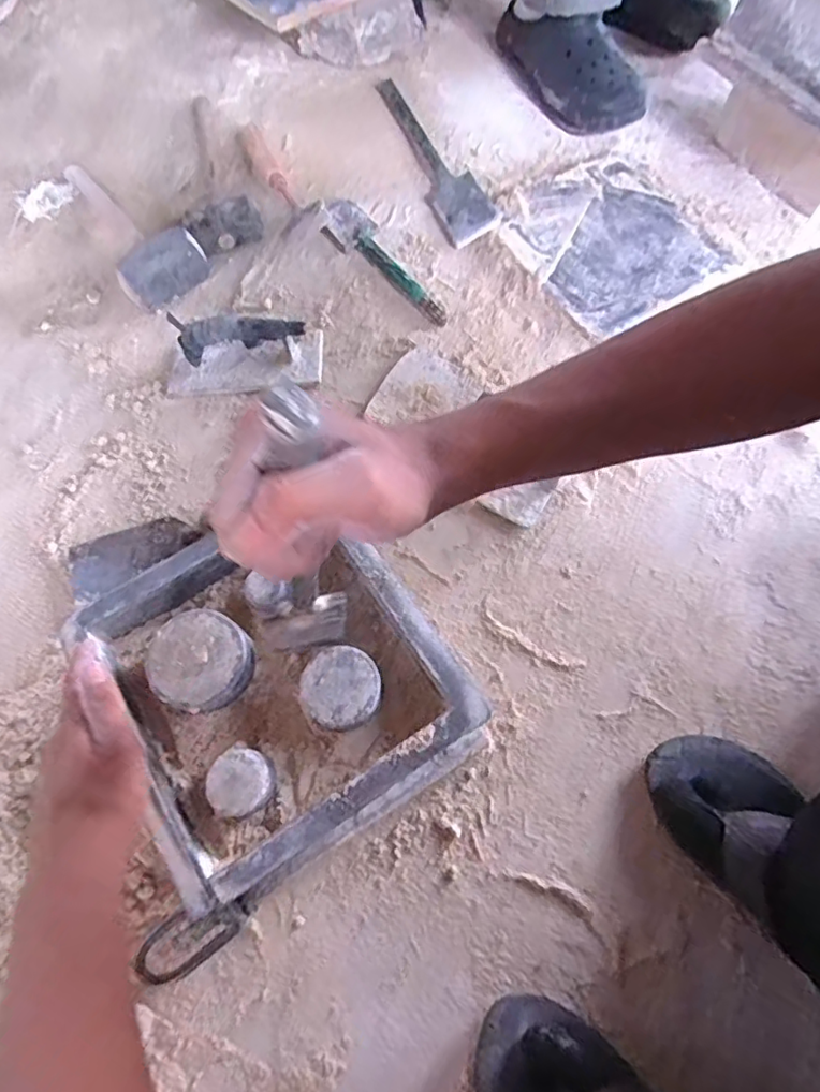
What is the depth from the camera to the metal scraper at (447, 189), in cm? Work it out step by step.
Edges: (375, 85), (481, 237)
Real size across the view: about 24.6 cm
Size in the image = sqrt((481 - 375)^2 + (237 - 85)^2) = 185 px
Focal length: about 630 px
Depth = focal length * real size / size in the image = 630 * 24.6 / 185 = 83.8 cm
